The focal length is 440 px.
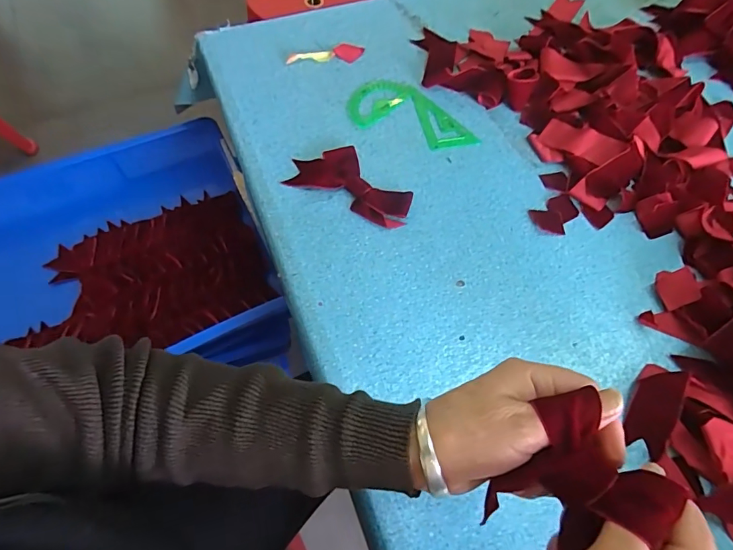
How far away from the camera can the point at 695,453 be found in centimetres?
38.4

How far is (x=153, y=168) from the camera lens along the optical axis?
736 millimetres

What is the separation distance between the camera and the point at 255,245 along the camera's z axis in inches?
26.83

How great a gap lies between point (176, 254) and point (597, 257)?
0.58m

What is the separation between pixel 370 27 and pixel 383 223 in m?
0.33

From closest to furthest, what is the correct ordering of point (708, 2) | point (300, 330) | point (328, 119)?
1. point (300, 330)
2. point (328, 119)
3. point (708, 2)

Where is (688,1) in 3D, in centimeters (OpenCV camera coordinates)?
(45.2, -38.4, 61.2)

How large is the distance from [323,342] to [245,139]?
0.887 ft

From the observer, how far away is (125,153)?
70.1 cm

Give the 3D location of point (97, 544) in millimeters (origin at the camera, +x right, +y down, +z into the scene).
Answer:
(-132, 133, 214)

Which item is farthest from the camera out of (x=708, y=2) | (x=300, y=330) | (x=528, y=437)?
(x=708, y=2)

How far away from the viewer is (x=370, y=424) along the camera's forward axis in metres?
0.26

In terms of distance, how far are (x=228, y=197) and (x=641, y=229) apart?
59.5 cm

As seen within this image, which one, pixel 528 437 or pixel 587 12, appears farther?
pixel 587 12

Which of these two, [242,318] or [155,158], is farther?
[155,158]

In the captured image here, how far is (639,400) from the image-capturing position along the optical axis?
40.6 centimetres

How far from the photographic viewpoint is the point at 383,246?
1.547 feet

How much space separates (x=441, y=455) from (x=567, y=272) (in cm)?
30.5

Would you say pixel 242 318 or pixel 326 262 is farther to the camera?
pixel 242 318

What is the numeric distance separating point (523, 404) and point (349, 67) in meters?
0.51

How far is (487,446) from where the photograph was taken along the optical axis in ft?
0.79

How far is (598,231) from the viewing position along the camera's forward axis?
19.41 inches

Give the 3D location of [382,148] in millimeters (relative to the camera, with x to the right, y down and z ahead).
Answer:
(20, -155, 533)
